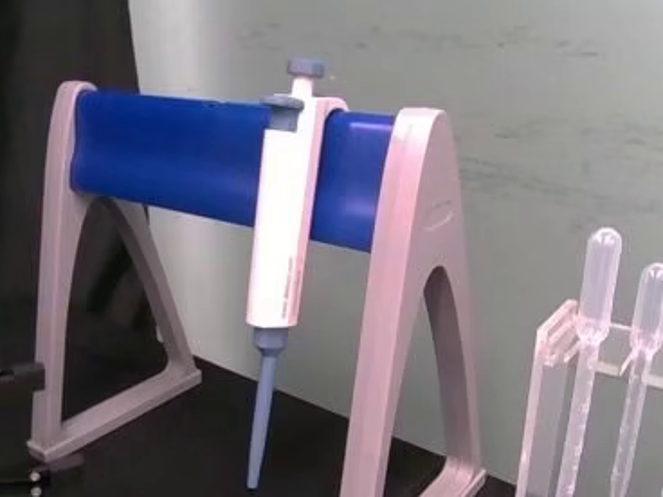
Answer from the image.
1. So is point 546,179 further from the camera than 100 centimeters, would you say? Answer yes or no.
No.
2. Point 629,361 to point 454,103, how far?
~52.3 centimeters.
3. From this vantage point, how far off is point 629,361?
~30.7 centimeters.
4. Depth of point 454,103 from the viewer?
~78.8 centimeters.
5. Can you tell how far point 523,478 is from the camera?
~34.3 centimeters.
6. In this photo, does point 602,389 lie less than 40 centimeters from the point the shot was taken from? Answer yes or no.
No.
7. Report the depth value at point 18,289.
~87.2 centimeters.
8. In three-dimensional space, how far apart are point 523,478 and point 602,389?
~48.7 centimeters.
